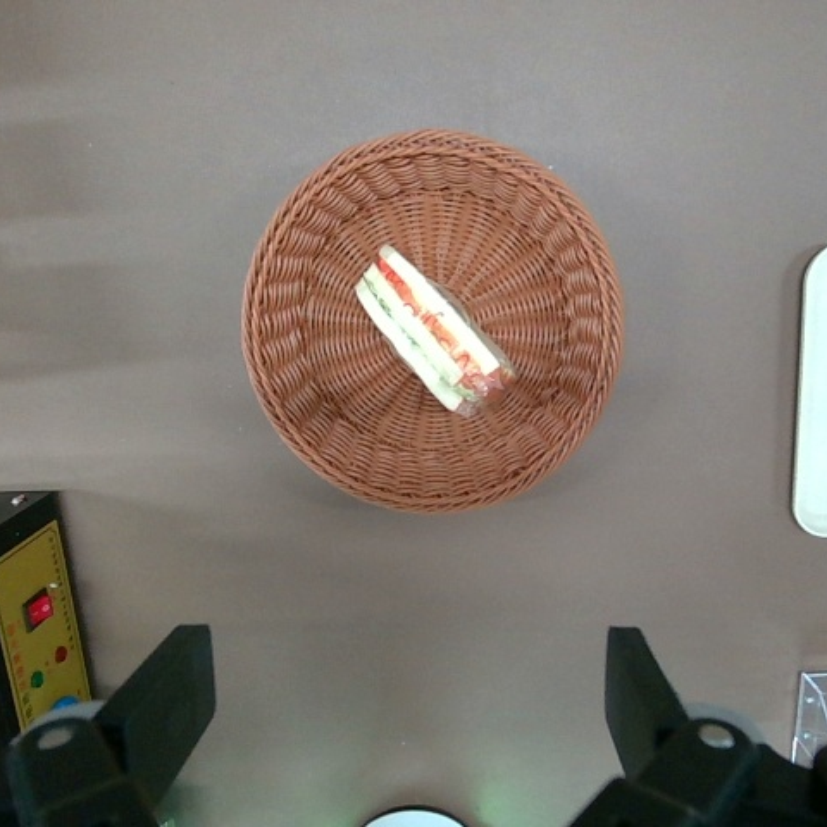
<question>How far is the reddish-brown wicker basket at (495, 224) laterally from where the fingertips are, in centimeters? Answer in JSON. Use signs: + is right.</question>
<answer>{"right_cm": 3.9}</answer>
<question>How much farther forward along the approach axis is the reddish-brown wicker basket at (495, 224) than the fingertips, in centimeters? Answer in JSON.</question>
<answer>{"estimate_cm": 39.8}</answer>
